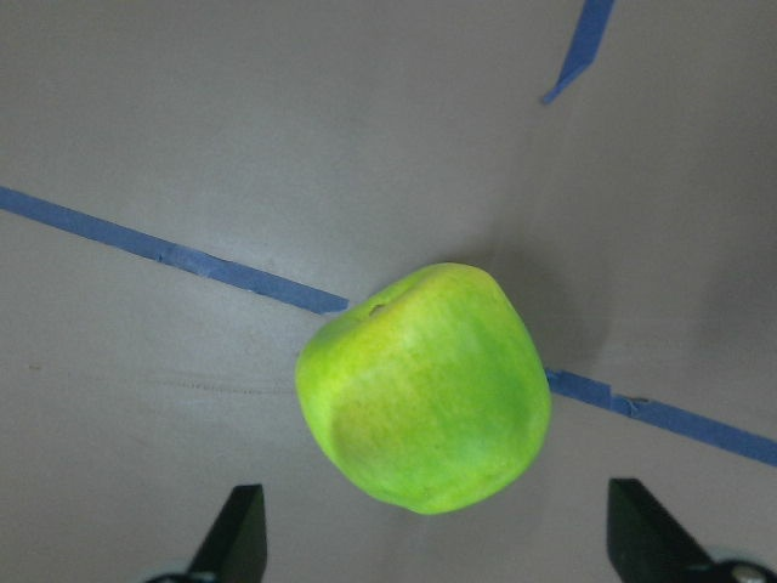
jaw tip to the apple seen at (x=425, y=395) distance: 28mm.
